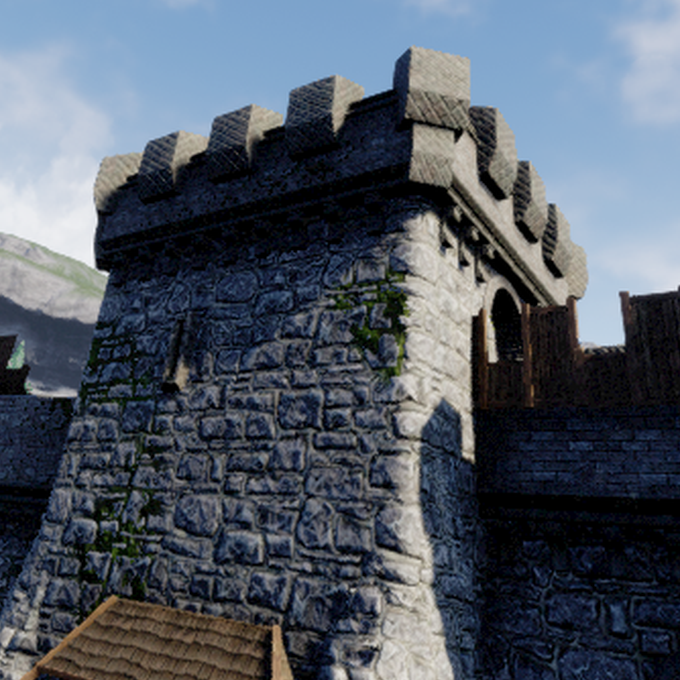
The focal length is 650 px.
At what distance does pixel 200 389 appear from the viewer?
14.9 metres

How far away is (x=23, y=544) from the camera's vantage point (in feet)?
62.1

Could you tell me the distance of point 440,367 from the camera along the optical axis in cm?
1300

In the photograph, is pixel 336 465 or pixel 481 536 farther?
pixel 481 536

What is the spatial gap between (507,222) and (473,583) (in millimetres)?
8303

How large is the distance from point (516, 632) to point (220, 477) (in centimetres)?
624

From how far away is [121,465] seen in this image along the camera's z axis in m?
15.5

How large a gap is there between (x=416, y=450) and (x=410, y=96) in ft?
23.0

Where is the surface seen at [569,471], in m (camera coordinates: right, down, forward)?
(4.29, 2.35, 13.05)

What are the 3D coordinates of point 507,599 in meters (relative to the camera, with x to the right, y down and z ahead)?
(3.15, 4.77, 13.49)

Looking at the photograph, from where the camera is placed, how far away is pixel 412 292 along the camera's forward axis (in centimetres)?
1279

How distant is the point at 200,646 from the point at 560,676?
6.33 metres

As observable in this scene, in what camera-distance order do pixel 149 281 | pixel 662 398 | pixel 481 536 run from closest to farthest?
1. pixel 662 398
2. pixel 481 536
3. pixel 149 281

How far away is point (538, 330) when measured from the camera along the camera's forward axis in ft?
45.5

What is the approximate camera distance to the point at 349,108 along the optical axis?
14.6 m

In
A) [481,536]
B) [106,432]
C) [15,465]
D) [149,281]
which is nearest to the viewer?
[481,536]

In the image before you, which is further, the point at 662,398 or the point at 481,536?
the point at 481,536

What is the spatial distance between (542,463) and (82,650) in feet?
31.3

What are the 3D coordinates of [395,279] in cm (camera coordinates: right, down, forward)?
(111, -126, 1299)

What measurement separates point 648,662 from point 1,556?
1615 centimetres

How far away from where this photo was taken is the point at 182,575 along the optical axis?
44.5 feet

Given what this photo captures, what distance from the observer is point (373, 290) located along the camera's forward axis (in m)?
13.2

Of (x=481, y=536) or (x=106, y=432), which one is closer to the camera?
(x=481, y=536)
